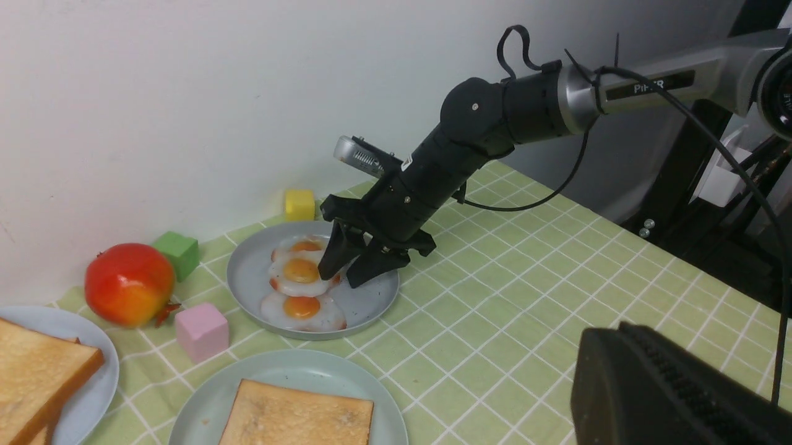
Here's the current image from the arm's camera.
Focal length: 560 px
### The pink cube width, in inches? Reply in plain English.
The span of the pink cube from edge to edge is 2.0 inches.

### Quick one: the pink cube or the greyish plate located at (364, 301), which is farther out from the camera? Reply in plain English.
Comparing how far the greyish plate located at (364, 301) and the pink cube are from the camera, the farther is the greyish plate.

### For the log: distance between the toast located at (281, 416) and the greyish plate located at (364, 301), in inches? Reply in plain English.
From the toast located at (281, 416) to the greyish plate located at (364, 301) it is 7.1 inches.

